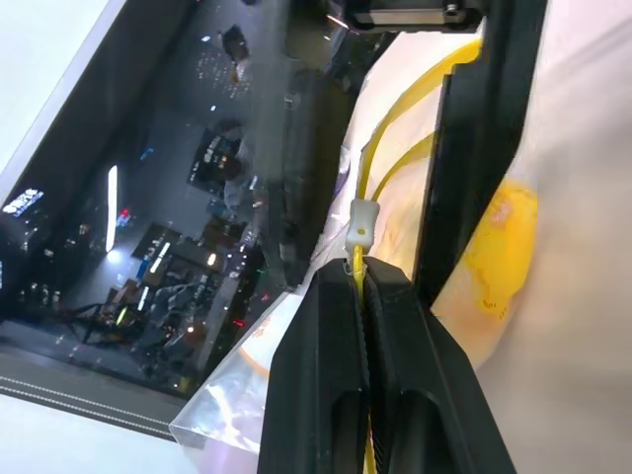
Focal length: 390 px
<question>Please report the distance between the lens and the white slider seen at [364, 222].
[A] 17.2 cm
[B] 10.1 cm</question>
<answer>B</answer>
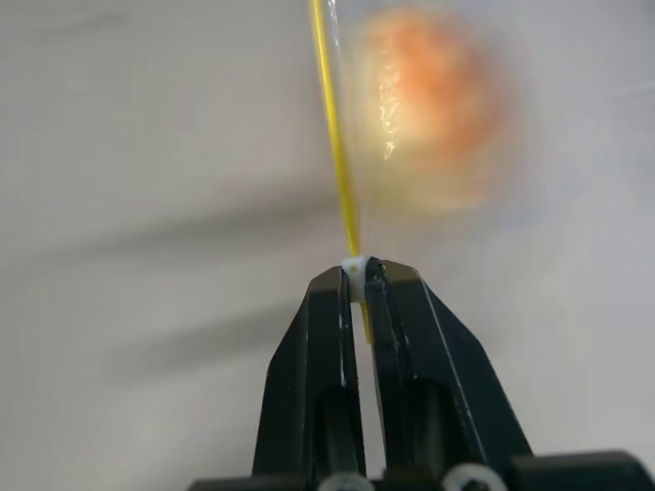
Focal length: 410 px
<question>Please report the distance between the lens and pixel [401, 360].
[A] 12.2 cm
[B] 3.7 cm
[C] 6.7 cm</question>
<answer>C</answer>
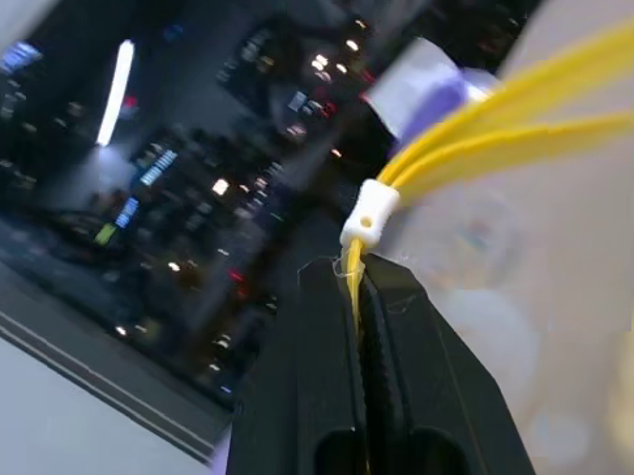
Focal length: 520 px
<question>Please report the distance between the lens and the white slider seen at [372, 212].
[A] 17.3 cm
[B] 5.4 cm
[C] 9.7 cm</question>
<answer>C</answer>
